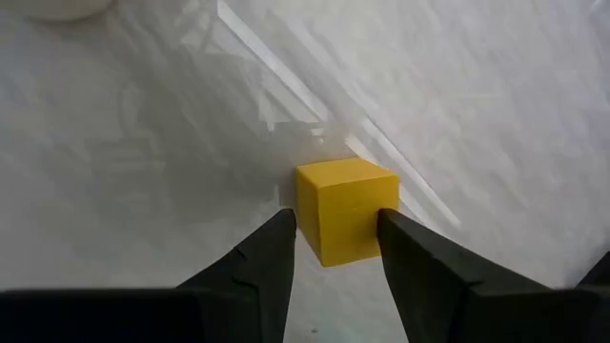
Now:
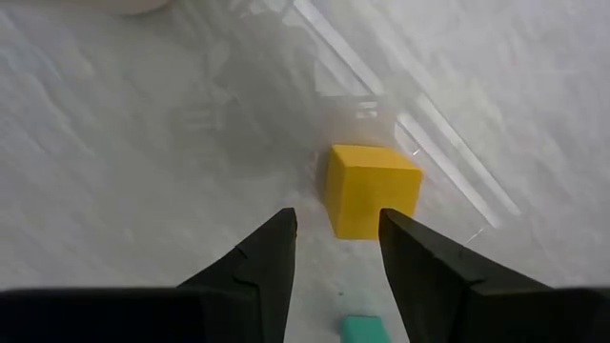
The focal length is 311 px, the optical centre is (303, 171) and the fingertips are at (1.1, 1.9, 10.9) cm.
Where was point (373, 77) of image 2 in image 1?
[317, 102]
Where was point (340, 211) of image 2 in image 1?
[320, 236]
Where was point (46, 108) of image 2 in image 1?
out of view
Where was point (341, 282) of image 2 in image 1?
[315, 318]
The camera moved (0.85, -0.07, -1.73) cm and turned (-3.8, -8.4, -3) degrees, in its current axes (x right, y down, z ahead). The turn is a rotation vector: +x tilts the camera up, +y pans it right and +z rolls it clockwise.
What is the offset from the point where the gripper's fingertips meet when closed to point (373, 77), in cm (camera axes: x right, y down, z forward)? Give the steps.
In image 1: (317, 102)
Lens distortion: small
With the camera's turn undone = (317, 102) rotated by (3.8, 8.4, 3) degrees = (368, 81)
Parallax in x = 368 - 373 = -5 px, too small to triangulate
Depth ≈ 13.7 cm
Right of the camera = (x - centre x) * depth / focal length = (373 - 303) * 13.7 / 311 = 3.1 cm
Down from the camera = (y - centre y) * depth / focal length = (77 - 171) * 13.7 / 311 = -4.1 cm
Offset = (right, down, depth) - fingertips = (3.1, -4.1, 13.7) - (1.1, 1.9, 10.9) = (2.0, -6.0, 2.8) cm
Between the fingers? no
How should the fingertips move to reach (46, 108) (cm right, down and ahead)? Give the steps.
In image 1: out of view, so can't triangulate
Depth ≈ 12.7 cm
Right of the camera ≈ -10.7 cm
Down from the camera ≈ -2.6 cm
Offset = (right, down, depth) - fingertips = (-10.7, -2.6, 12.7) - (1.1, 1.9, 10.9) = (-11.8, -4.5, 1.8) cm
Between the fingers? no
